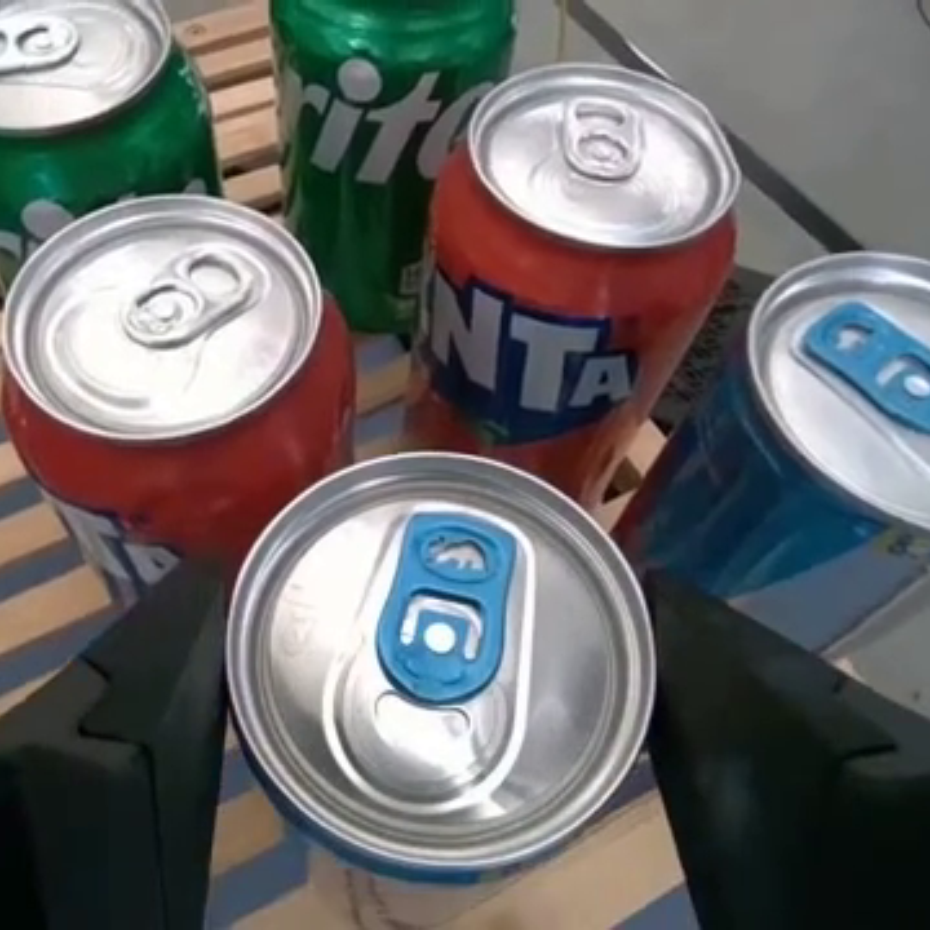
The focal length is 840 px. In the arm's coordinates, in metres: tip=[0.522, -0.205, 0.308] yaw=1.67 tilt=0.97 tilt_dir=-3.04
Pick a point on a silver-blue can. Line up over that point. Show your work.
Silver-blue can: at (440, 647)
Where the gripper would land: (445, 610)
Offset right in the image ≈ -0.002 m
Offset up in the image ≈ -0.011 m
Image right, in the arm's axes = (cos(yaw), sin(yaw)) = (cos(1.67), sin(1.67)) = (-0.099, 0.995)
Image up, in the arm's axes = (-sin(yaw), cos(yaw)) = (-0.995, -0.099)
Move = offset right · image right + offset up · image up = -0.002 · (-0.099, 0.995) + (-0.011) · (-0.995, -0.099) = (0.011, -0.001) m
Target = tip + move = (0.522, -0.205) + (0.011, -0.001) = (0.533, -0.206) m
Distance to move = √(0.011² + (-0.001)²) = 0.011 m
Lined up before moving (within 0.02 m)? 0.011 < 0.02, so yes
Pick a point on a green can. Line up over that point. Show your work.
Green can: at (65, 117)
Where the gripper would land: (445, 610)
Offset right in the image ≈ -0.072 m
Offset up in the image ≈ 0.105 m
Image right, in the arm's axes = (cos(yaw), sin(yaw)) = (cos(1.67), sin(1.67)) = (-0.099, 0.995)
Image up, in the arm's axes = (-sin(yaw), cos(yaw)) = (-0.995, -0.099)
Move = offset right · image right + offset up · image up = -0.072 · (-0.099, 0.995) + 0.105 · (-0.995, -0.099) = (-0.097, -0.082) m
Target = tip + move = (0.522, -0.205) + (-0.097, -0.082) = (0.425, -0.287) m
Distance to move = √((-0.097)² + (-0.082)²) = 0.127 m
Lined up before moving (within 0.02 m)? 0.127 ≥ 0.02, so no
